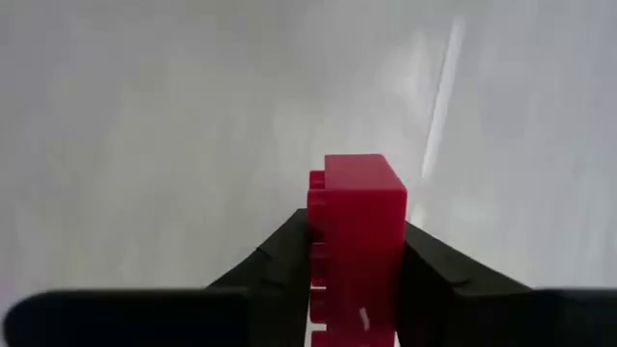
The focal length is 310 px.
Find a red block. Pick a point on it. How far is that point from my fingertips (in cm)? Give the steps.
Where the fingertips would meet: at (339, 227), depth ≈ 10.9 cm
Red block: at (357, 192), depth ≈ 7.5 cm
Forward = object depth - fingertip depth = 7.5 - 10.9 = -3.4 cm
Right of the fingertips ≈ 0.1 cm
Down from the fingertips ≈ -1.4 cm
Straight-line distance = √(forward² + right² + down²) = √((-3.4)² + 0.1² + (-1.4)²) = 3.7 cm
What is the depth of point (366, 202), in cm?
7.6
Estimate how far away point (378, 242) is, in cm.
7.8
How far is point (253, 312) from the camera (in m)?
0.036
